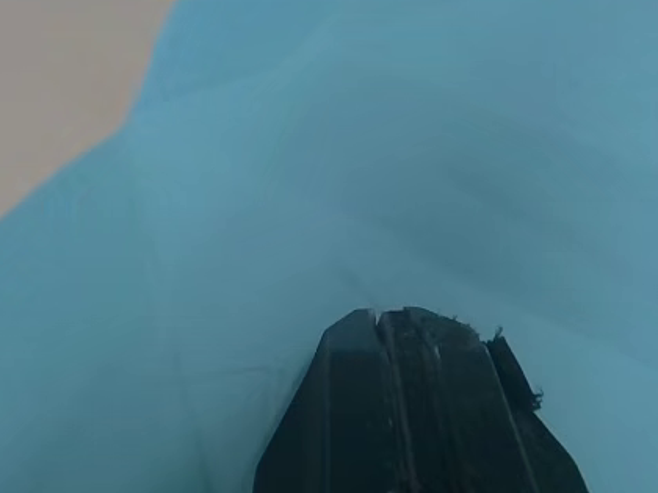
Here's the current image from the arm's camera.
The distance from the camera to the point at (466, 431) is 6.2 cm.
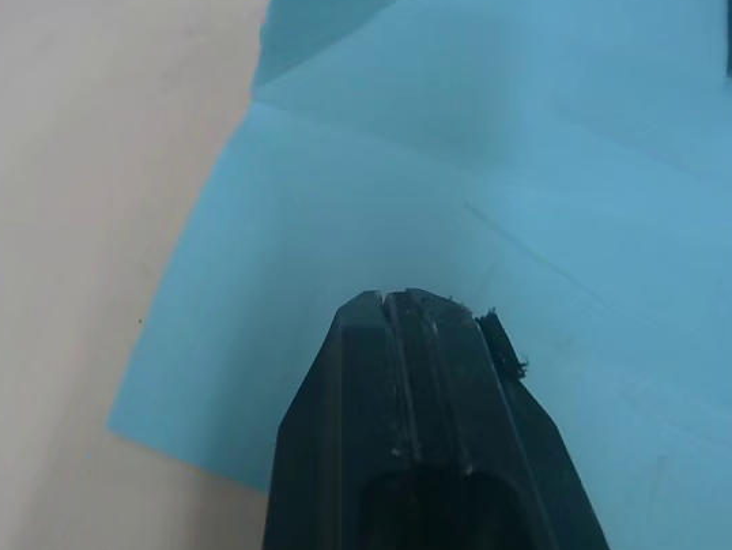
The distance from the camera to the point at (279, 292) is 9.7 cm.
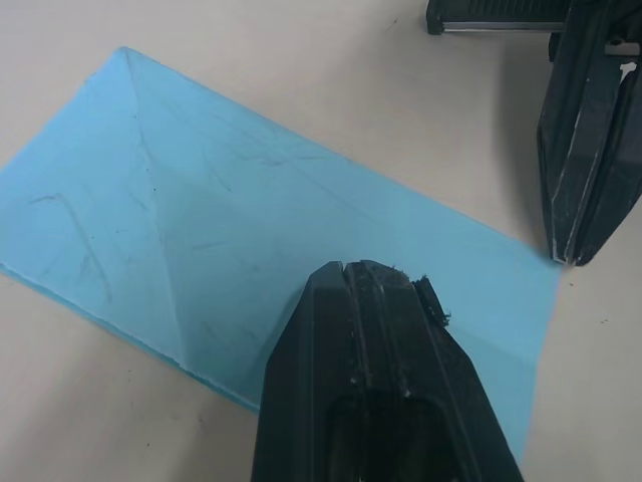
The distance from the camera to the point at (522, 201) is 11.9 cm.
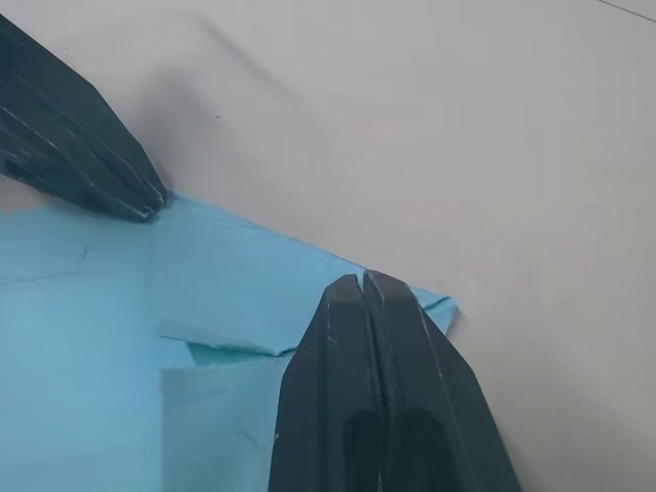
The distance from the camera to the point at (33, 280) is 11.2 cm.
